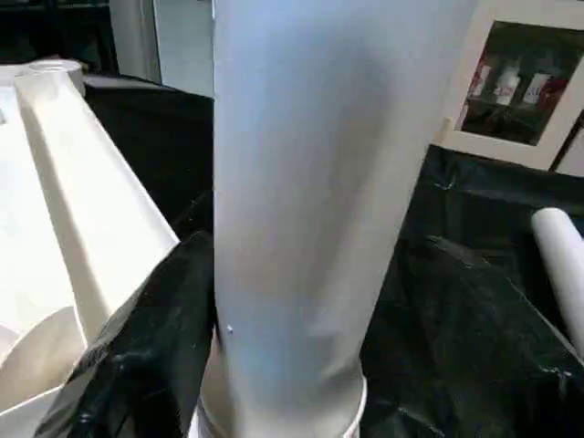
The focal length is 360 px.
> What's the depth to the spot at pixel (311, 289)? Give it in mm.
approx. 61 millimeters
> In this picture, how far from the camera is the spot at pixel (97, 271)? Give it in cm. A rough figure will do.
approx. 24 centimeters
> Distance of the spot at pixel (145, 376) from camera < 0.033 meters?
no
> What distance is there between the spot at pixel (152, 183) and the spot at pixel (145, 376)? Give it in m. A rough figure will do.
approx. 0.35 meters
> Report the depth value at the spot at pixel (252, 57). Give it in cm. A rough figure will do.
approx. 5 centimeters
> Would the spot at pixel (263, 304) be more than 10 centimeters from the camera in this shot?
no
